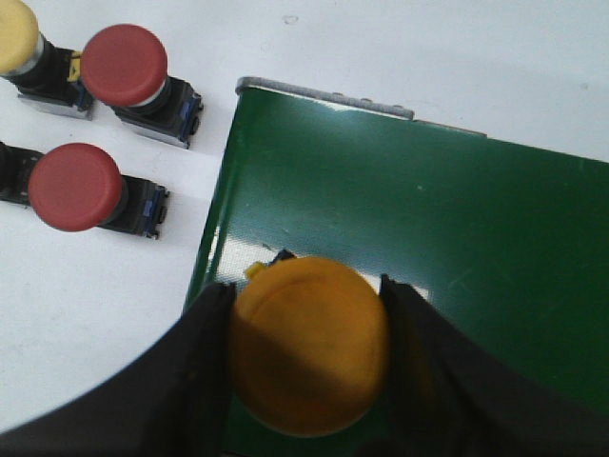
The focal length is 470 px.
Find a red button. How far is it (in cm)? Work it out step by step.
Pixel: (74, 189)
Opposite edges: (33, 208), (116, 166)
Size in pixels = sqrt((116 - 33)**2 + (208 - 166)**2) = 93 px
True size ~ 3.8 cm
Depth = focal length * true size / size in pixels = 470 * 3.8 / 93 = 19.2 cm
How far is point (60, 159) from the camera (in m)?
0.20
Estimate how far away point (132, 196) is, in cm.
22.9
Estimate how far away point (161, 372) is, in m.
0.08
